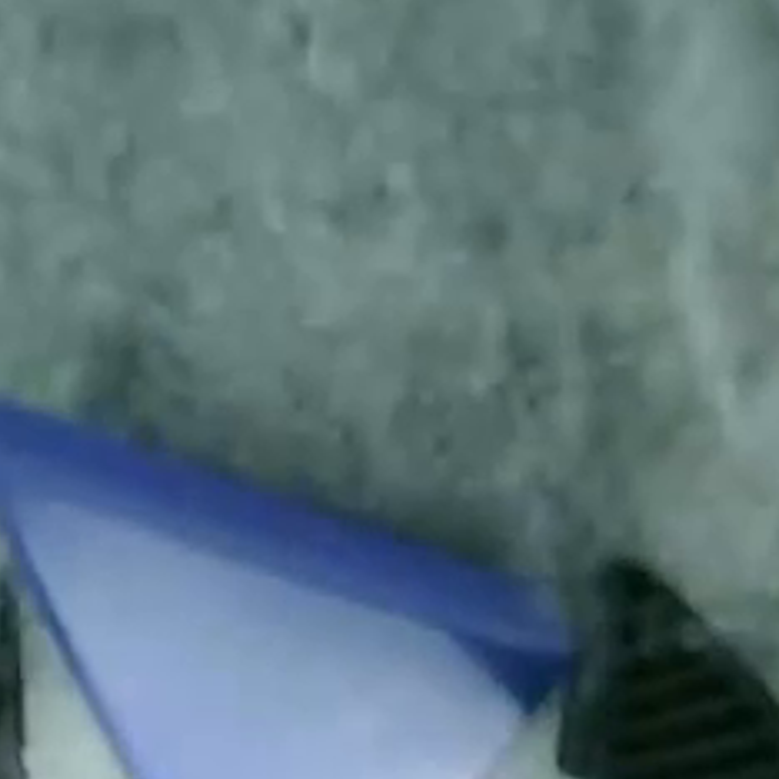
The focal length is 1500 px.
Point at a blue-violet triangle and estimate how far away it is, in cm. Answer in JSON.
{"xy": [264, 700], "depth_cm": 11.1}
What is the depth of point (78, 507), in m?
0.10
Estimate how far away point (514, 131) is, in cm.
9.8
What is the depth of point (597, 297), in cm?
10.4
